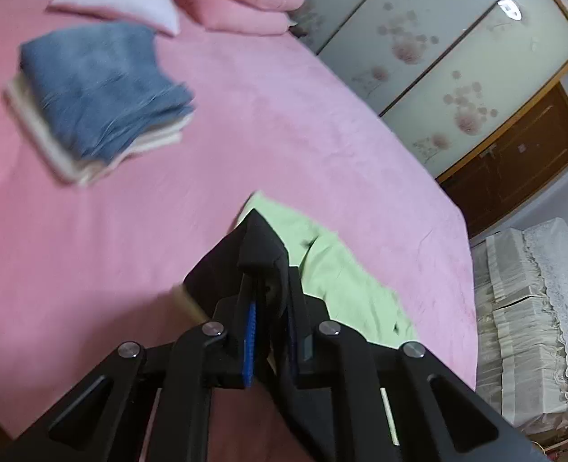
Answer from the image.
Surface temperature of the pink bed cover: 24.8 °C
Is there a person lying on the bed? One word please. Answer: No
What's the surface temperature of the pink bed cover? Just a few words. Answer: 24.8 °C
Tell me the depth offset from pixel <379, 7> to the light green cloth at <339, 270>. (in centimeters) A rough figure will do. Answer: approximately -128 cm
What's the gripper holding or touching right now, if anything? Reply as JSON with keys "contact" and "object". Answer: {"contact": true, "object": "black cloth"}
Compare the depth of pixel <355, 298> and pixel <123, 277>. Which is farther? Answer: pixel <355, 298>
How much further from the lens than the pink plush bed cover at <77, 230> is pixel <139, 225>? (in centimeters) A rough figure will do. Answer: approximately 7 cm
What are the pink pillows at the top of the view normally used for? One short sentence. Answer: They support a person's head while resting or sleeping.
